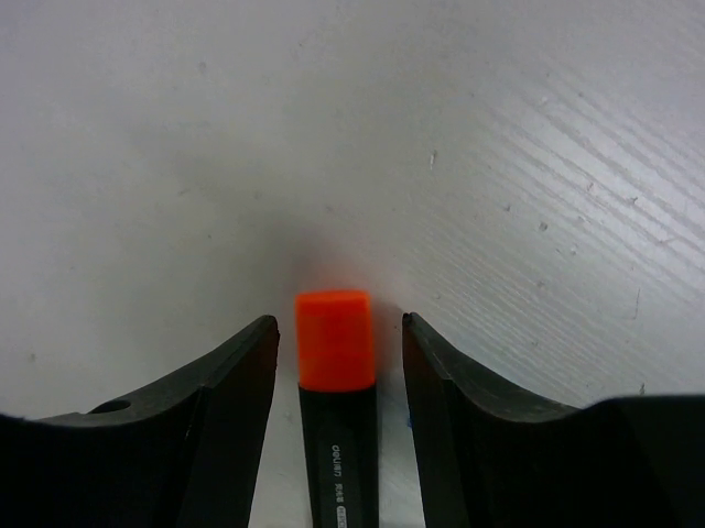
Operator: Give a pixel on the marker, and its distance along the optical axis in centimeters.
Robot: x=335, y=341, 14 centimeters
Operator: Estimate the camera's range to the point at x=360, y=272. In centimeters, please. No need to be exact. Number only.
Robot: 16
